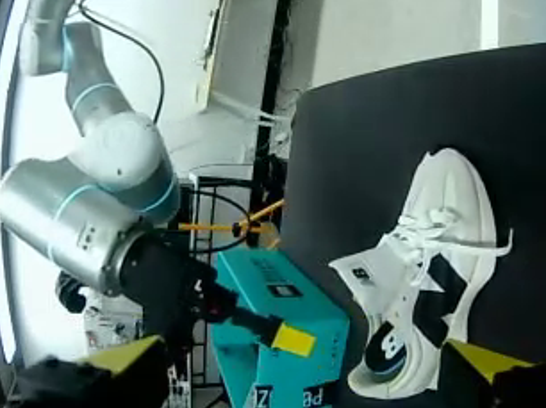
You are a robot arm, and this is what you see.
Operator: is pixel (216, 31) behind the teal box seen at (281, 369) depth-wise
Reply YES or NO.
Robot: YES
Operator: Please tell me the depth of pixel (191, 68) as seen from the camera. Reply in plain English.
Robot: Approximately 3.09 m.
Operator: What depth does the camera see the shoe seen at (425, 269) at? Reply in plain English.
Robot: 0.33 m or so.
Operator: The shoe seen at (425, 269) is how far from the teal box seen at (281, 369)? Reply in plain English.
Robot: It comes to 0.35 m.
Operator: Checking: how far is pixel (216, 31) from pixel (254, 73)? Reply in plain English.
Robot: My estimate is 0.81 m.
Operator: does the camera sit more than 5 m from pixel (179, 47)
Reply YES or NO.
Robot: NO
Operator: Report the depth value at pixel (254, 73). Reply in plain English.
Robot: Depth: 3.34 m.
